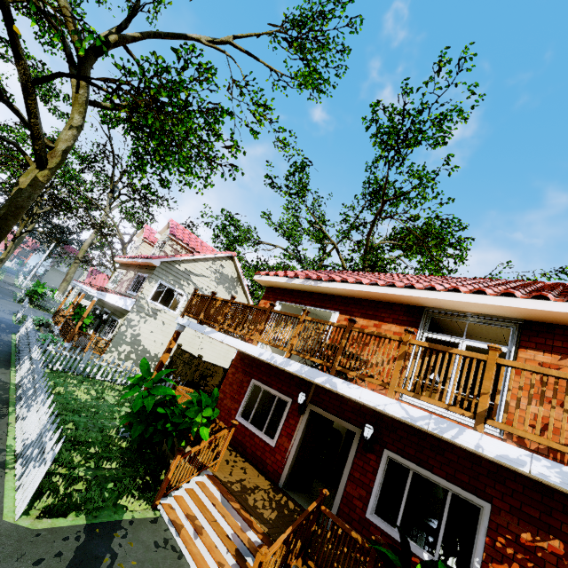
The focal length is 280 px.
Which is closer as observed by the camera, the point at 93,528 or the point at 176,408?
the point at 93,528

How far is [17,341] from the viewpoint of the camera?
13016 mm

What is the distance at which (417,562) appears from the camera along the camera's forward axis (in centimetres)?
529

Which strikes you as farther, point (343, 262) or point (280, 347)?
point (343, 262)

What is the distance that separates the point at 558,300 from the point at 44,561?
9.27 m

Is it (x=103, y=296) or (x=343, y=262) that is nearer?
(x=103, y=296)

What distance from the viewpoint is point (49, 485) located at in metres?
5.16

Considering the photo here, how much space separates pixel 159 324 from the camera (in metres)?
17.1

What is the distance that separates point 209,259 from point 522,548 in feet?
58.9

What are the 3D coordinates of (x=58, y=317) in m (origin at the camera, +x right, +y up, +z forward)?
(-14.91, -2.20, 18.75)

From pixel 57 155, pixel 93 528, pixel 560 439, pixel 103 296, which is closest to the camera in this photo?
pixel 560 439

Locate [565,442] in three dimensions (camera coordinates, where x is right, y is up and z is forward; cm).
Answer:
(482, -271, 486)

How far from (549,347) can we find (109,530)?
875 centimetres

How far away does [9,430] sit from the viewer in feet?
21.3

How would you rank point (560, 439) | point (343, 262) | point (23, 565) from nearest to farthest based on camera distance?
point (560, 439)
point (23, 565)
point (343, 262)

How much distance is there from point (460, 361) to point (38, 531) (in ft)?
22.1

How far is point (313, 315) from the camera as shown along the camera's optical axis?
538 inches

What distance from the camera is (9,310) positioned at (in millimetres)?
19594

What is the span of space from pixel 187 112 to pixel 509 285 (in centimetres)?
996

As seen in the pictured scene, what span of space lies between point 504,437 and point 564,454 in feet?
2.66

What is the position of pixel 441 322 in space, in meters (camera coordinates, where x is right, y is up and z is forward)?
(4.59, -1.13, 8.28)

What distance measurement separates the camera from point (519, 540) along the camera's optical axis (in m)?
4.67

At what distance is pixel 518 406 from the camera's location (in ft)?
10.7
